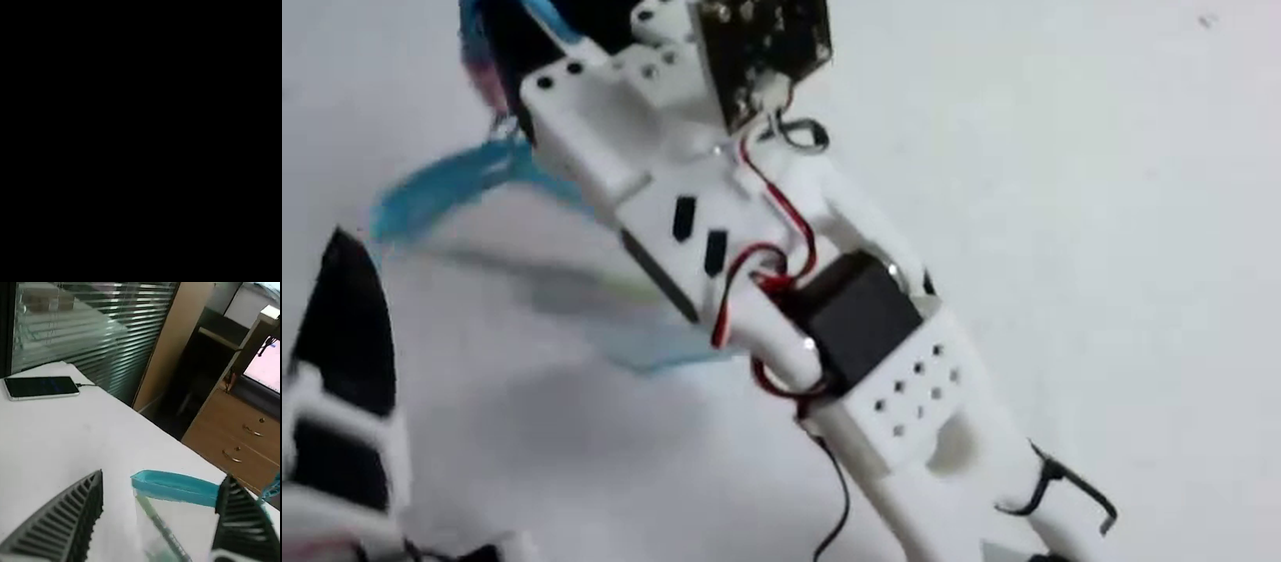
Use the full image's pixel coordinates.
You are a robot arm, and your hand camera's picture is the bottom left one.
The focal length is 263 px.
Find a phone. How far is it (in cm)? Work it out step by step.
Location: (41, 387)
Edge pixels: (7, 387), (76, 385)
Apparent size = √((76 − 7)² + (387 − 385)²) = 69 px
Physical size ≈ 16.8 cm
Distance = focal length × physical size / apparent size = 263 × 16.8 / 69 = 64.0 cm
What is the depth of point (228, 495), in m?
0.10
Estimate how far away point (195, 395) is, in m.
1.86
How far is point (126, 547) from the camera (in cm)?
40.1
